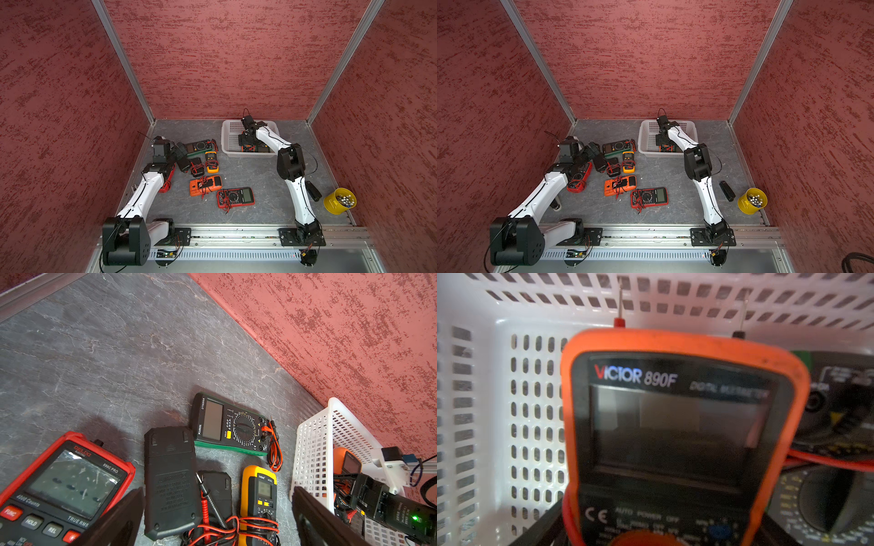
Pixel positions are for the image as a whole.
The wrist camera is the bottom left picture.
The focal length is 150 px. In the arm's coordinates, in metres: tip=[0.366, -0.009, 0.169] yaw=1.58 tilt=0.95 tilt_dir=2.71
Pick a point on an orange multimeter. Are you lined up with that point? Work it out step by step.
Orange multimeter: pixel (348, 461)
Spot straight below the gripper: (169, 483)
Offset right in the picture ≈ 0.411 m
Offset up in the picture ≈ 0.028 m
Picture right, in the arm's axes = (cos(yaw), sin(yaw)) = (cos(1.58), sin(1.58)) = (-0.009, 1.000)
Picture up, in the arm's axes = (-sin(yaw), cos(yaw)) = (-1.000, -0.009)
Move = offset right × picture right + offset up × picture up = 0.411 × (-0.009, 1.000) + 0.028 × (-1.000, -0.009) = (-0.032, 0.411) m
New position = tip + move = (0.366, -0.009) + (-0.032, 0.411) = (0.334, 0.402) m
Distance to move = √((-0.032)² + 0.411²) = 0.412 m
Lined up (within 0.02 m)? 0.412 ≥ 0.02, so no
